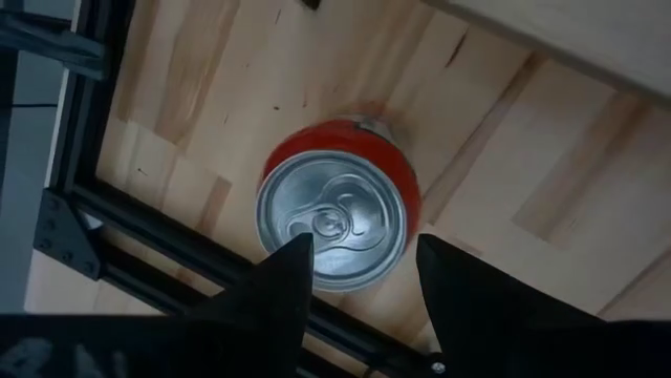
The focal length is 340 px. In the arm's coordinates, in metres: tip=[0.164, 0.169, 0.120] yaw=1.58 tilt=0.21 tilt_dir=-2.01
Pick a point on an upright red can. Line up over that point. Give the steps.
Upright red can: at (334, 214)
Spot straight below the gripper: (375, 228)
Offset right in the picture ≈ -0.015 m
Offset up in the picture ≈ 0.005 m
Picture right, in the arm's axes = (cos(yaw), sin(yaw)) = (cos(1.58), sin(1.58)) = (-0.009, 1.000)
Picture up, in the arm's axes = (-sin(yaw), cos(yaw)) = (-1.000, -0.009)
Move = offset right · picture right + offset up · picture up = -0.015 · (-0.009, 1.000) + 0.005 · (-1.000, -0.009) = (-0.005, -0.015) m
New position = tip + move = (0.164, 0.169) + (-0.005, -0.015) = (0.159, 0.154) m
Length of the move = √((-0.005)² + (-0.015)²) = 0.016 m
Lined up before moving (within 0.02 m)? 0.016 < 0.02, so yes
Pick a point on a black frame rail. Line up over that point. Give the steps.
Black frame rail: at (157, 227)
Spot straight below the gripper: (375, 228)
Offset right in the picture ≈ -0.180 m
Offset up in the picture ≈ -0.047 m
Picture right, in the arm's axes = (cos(yaw), sin(yaw)) = (cos(1.58), sin(1.58)) = (-0.009, 1.000)
Picture up, in the arm's axes = (-sin(yaw), cos(yaw)) = (-1.000, -0.009)
Move = offset right · picture right + offset up · picture up = -0.180 · (-0.009, 1.000) + (-0.047) · (-1.000, -0.009) = (0.049, -0.180) m
New position = tip + move = (0.164, 0.169) + (0.049, -0.180) = (0.213, -0.011) m
Length of the move = √(0.049² + (-0.180)²) = 0.187 m
Lined up before moving (within 0.02 m)? 0.187 ≥ 0.02, so no
